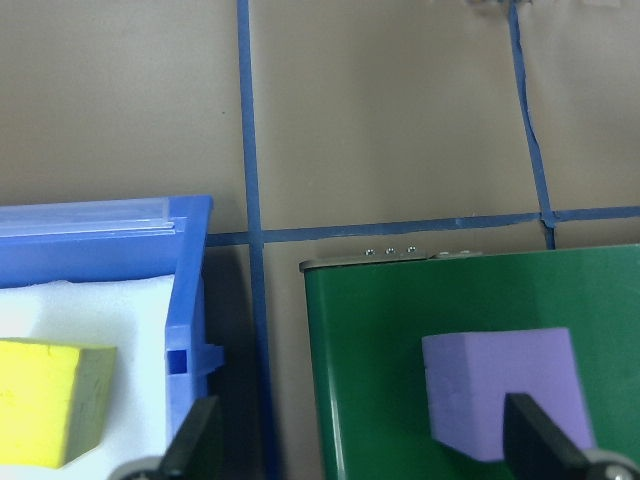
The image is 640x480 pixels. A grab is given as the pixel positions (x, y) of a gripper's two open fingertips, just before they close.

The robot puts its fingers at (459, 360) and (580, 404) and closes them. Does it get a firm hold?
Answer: No

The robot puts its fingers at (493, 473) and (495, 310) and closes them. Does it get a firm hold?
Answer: Yes

